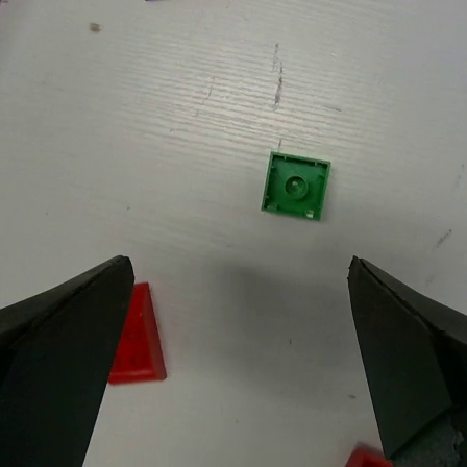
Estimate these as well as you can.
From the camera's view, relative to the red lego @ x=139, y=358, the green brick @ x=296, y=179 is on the right.
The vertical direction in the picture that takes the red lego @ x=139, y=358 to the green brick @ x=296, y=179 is up.
